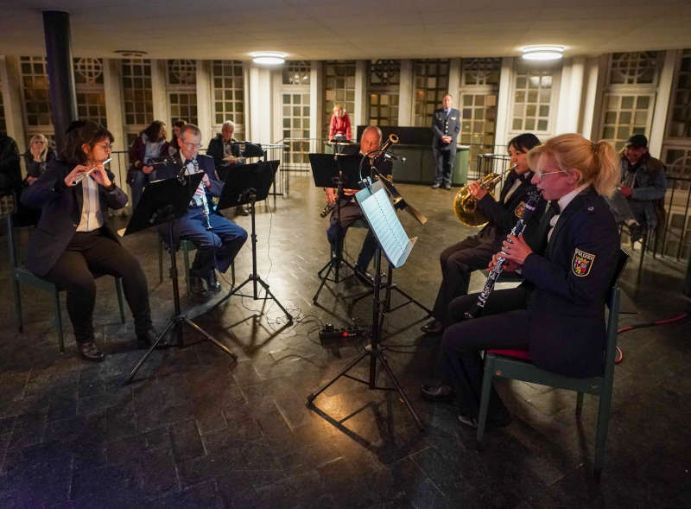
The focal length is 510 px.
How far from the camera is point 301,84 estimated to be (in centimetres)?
1202

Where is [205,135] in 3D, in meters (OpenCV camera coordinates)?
(-3.28, -2.79, 11.85)

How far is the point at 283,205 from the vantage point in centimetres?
797

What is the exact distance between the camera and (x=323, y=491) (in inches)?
81.3

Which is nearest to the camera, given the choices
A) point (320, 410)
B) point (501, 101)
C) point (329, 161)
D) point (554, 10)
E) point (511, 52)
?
point (320, 410)

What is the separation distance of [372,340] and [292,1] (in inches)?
140

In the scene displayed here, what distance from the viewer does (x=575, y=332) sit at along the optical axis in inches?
79.5

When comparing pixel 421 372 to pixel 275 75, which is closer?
pixel 421 372

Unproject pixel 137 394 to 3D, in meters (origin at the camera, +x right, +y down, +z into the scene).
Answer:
(-1.12, 0.76, 2.74)

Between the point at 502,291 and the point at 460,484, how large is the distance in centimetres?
99

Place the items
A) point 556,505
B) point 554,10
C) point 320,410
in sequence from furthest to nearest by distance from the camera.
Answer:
point 554,10
point 320,410
point 556,505

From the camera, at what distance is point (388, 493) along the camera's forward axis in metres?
2.06

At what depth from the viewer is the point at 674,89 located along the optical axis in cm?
952

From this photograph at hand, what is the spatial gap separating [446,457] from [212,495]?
1024 mm

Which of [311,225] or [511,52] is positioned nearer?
[311,225]

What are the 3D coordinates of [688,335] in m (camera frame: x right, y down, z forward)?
(2.41, 0.57, 3.56)

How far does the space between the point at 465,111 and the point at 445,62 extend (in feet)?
4.12

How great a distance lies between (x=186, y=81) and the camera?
478 inches

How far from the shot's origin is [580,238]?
195cm

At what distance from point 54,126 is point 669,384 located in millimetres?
5716

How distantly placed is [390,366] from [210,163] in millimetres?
2298

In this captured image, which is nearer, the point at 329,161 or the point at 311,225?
the point at 329,161

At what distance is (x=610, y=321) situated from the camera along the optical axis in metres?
2.01
